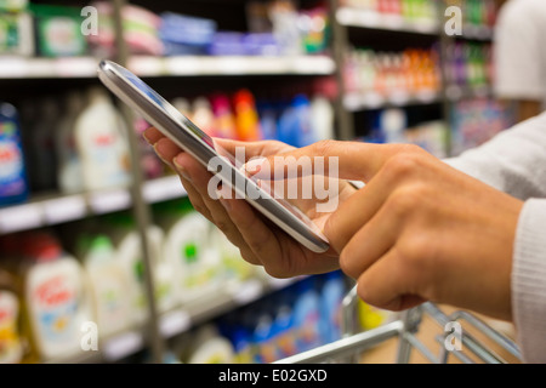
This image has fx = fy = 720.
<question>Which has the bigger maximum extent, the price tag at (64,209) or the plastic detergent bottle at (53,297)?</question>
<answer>plastic detergent bottle</answer>
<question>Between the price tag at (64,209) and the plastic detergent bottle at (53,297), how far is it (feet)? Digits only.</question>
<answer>0.6</answer>
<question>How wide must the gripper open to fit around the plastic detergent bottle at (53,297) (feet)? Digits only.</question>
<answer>0.4</answer>
